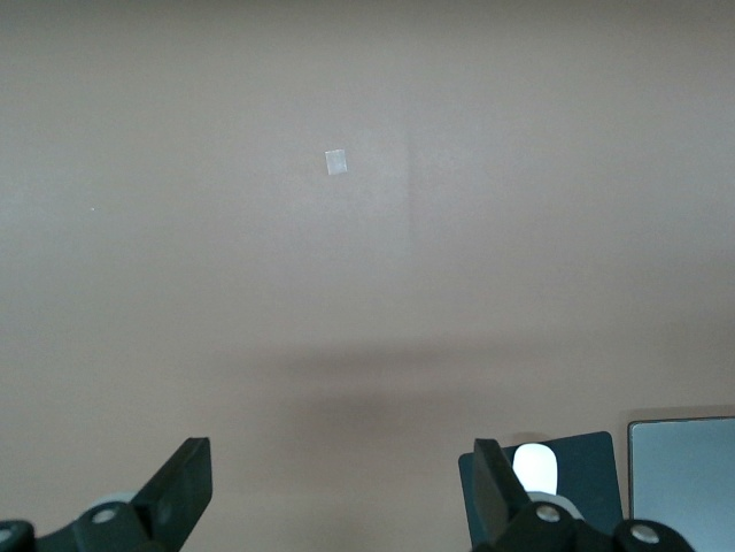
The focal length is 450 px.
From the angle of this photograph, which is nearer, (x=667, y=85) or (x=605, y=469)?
(x=667, y=85)

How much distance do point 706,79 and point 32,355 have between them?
945 millimetres

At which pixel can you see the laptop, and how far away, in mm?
(683,472), 580 mm

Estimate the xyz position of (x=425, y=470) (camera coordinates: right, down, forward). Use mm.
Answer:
(74, 258, 602)

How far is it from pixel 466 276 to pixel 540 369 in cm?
15.8

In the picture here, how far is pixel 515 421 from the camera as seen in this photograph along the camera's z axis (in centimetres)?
59.3

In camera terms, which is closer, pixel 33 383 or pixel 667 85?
pixel 667 85

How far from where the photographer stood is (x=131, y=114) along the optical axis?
0.569 metres

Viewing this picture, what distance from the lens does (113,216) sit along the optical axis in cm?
58.3

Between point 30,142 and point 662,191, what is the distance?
2.679 feet

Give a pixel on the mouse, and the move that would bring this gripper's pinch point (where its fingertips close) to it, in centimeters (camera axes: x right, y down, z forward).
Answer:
(534, 465), offset (22.5, 18.0, 41.7)

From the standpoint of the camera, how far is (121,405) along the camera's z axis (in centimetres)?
60.7

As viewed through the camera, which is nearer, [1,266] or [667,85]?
[667,85]

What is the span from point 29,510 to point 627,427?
0.836 m

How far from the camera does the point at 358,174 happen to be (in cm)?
56.9

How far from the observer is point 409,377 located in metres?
0.592

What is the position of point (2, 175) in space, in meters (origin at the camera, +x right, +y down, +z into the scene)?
(-0.485, -0.139, 0.582)

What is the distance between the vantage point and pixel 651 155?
555 millimetres

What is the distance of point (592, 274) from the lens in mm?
572
